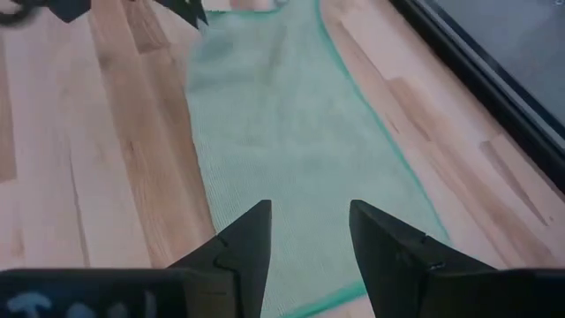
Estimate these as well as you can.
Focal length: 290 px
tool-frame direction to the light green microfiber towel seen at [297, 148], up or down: down
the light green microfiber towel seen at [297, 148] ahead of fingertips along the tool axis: 18.7 cm
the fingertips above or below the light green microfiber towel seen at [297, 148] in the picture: below
